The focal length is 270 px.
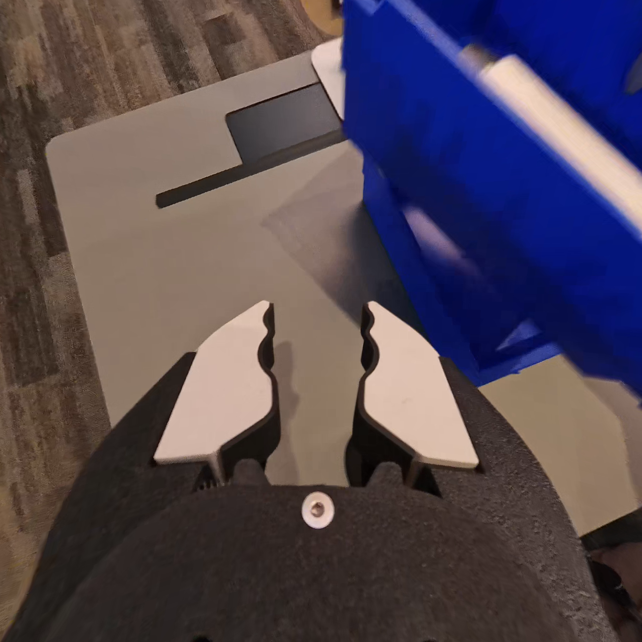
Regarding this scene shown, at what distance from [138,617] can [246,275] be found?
0.352m

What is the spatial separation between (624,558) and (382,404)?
55.5 cm

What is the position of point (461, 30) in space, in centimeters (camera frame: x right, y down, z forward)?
(12.4, -25.5, 23.7)

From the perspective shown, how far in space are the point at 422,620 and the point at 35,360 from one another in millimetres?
1561

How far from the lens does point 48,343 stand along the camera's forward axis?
43.00 inches

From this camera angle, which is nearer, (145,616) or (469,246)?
(145,616)

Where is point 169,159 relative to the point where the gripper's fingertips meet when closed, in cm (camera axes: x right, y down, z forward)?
(-22.6, -23.4, 25.9)

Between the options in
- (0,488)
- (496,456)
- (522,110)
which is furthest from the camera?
(0,488)

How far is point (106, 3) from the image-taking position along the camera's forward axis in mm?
1463

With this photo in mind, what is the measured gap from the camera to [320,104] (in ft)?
1.374

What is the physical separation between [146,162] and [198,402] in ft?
1.563

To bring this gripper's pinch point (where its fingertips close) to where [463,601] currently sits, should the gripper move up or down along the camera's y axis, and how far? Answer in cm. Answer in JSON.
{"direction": "down", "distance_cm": 4.9}

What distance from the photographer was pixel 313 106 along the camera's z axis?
1.373 ft

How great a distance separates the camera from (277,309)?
0.356 metres

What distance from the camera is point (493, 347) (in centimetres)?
26.3

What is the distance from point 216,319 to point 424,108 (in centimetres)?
30.6

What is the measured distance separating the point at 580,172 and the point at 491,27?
257mm

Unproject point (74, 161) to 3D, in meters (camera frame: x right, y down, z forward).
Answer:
(-0.369, -0.239, 0.404)

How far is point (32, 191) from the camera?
1239 mm

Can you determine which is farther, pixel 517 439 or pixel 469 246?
pixel 469 246

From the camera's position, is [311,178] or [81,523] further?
[311,178]

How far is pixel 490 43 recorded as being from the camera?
24.7cm

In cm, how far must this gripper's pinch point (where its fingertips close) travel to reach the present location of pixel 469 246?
12.0

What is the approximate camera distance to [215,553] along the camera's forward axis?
0.044m

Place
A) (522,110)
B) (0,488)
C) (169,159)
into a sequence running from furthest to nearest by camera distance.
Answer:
(0,488), (169,159), (522,110)

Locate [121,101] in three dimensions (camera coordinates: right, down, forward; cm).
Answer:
(-98.3, -108.4, 132.8)

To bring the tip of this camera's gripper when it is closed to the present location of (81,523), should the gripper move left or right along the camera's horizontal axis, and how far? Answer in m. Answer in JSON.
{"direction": "left", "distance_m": 0.044}
